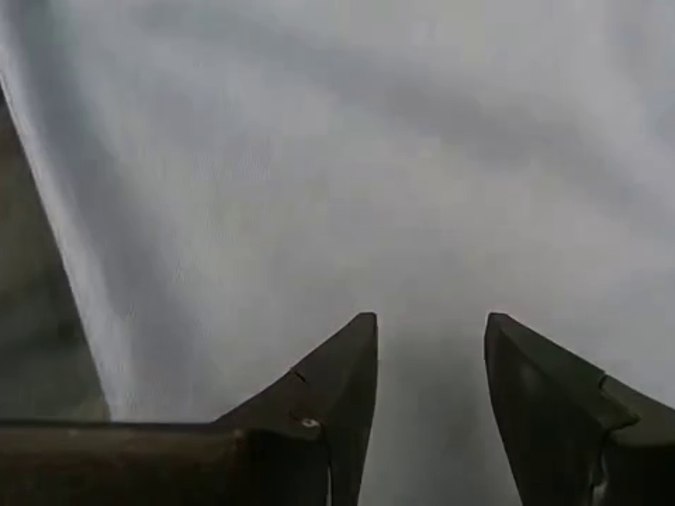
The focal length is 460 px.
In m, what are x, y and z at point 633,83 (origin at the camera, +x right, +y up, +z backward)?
(0.104, 0.059, -0.150)

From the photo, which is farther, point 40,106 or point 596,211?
point 40,106

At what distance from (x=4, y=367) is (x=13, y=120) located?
0.359 feet

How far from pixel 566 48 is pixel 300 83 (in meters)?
0.105

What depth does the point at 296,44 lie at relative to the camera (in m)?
0.196

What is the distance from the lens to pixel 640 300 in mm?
139

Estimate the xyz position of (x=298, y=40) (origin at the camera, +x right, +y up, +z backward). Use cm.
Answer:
(-1.6, 9.1, -19.6)

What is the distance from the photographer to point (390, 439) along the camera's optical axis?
152mm

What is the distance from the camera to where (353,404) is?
0.078 metres

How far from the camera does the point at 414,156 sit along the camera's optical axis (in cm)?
17.5

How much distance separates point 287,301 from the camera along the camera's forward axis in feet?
0.562

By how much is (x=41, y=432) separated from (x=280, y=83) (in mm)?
178

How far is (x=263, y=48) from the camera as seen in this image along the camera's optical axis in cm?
19.8

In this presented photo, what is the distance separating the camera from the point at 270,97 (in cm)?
19.3

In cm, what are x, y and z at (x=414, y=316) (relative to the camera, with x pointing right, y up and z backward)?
(2.8, -2.3, -16.0)

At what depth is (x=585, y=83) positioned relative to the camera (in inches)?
6.21

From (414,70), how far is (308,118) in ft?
0.154

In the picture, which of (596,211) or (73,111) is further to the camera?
(73,111)

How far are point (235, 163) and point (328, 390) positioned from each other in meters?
0.139

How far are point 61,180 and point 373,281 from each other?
137 millimetres
